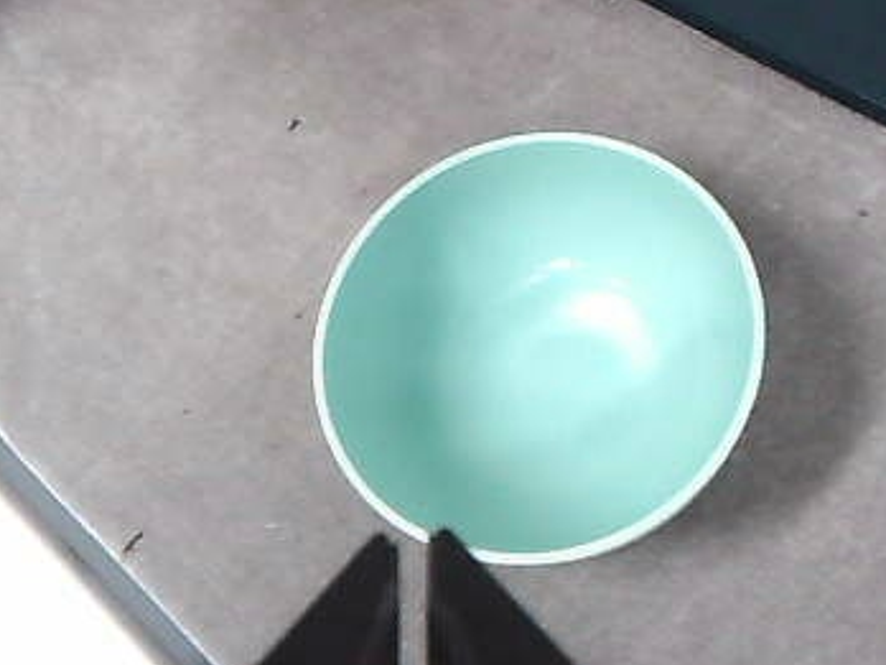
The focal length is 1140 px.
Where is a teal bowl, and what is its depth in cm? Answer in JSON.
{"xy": [541, 347], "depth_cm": 35.3}
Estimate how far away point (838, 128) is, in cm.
35.3
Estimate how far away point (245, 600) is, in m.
0.356
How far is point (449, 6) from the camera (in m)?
0.420
